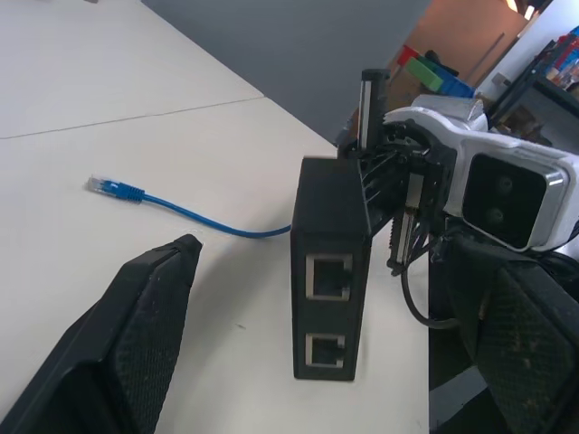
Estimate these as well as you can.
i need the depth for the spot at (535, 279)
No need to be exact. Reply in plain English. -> From where the picture was taken, the spot at (535, 279) is about 7 centimetres away.
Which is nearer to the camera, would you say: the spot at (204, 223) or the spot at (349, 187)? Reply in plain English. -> Comparing the spot at (204, 223) with the spot at (349, 187), the nearer to the camera is the spot at (349, 187).
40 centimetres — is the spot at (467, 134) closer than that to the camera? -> yes
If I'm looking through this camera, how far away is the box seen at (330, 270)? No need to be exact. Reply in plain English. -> The depth at the box seen at (330, 270) is 9 centimetres.
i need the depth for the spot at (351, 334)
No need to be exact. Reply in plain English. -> The range from the camera to the spot at (351, 334) is 10 centimetres.
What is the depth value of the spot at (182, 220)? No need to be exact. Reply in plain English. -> The z-distance from the camera to the spot at (182, 220) is 28 centimetres.
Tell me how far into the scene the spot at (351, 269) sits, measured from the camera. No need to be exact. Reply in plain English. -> The z-distance from the camera to the spot at (351, 269) is 9 centimetres.
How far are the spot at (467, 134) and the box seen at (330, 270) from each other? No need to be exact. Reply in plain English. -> A string stretched from the spot at (467, 134) to the box seen at (330, 270) would measure 12 centimetres.
